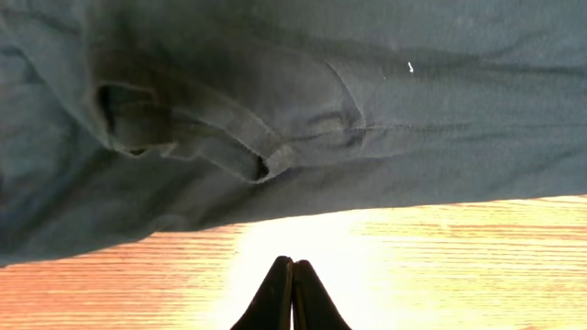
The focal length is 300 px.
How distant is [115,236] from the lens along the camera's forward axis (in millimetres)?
162

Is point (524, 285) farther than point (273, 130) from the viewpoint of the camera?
Yes

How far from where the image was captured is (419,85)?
159 mm

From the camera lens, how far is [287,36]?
0.144m

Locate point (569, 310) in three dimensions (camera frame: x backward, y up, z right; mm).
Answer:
(-230, -112, 213)

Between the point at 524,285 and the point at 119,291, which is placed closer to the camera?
the point at 119,291

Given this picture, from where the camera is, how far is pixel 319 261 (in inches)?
7.36

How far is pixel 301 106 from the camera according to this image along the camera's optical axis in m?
0.153

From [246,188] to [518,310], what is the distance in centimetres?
22.7

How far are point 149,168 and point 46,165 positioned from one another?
0.163ft

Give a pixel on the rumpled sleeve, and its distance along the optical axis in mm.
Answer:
(183, 137), 151 mm

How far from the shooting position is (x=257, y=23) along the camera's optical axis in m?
0.140

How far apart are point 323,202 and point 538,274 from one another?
0.573 feet

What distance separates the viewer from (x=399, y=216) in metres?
0.183

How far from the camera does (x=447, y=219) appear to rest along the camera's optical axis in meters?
0.188

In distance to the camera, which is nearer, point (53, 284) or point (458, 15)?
point (458, 15)

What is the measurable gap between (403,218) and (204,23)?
154mm

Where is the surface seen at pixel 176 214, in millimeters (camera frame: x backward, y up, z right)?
(-163, -26, -65)
